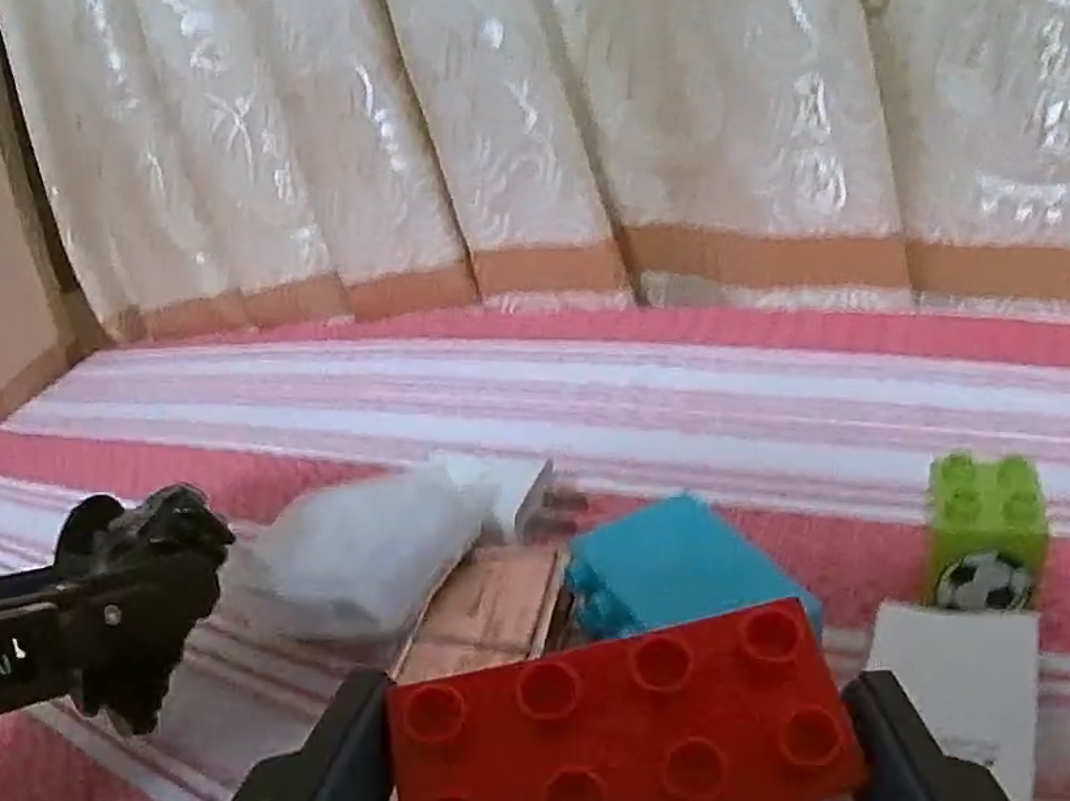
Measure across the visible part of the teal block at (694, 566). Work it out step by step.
Real span ≈ 5.6 cm
Opposite edges: (566, 571), (776, 564)
Span in pixels = √((776 - 566)² + (571 - 564)²) = 210 px
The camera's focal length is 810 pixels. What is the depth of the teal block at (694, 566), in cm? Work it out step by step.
Distance from the camera = focal length · real span / span in pixels = 810 · 5.6 / 210 = 21.6 cm
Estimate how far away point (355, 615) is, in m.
0.21
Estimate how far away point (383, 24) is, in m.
0.37
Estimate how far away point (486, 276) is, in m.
0.46
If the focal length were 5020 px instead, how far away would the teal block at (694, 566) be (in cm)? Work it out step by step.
Distance from the camera = focal length · real span / span in pixels = 5020 · 5.6 / 210 = 133.9 cm
